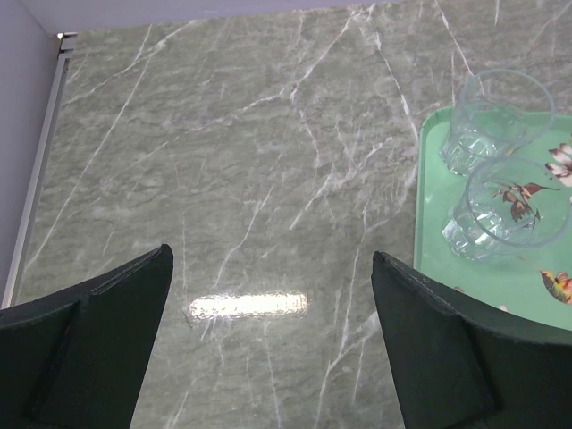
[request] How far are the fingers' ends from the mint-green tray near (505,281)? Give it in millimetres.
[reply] 311 mm
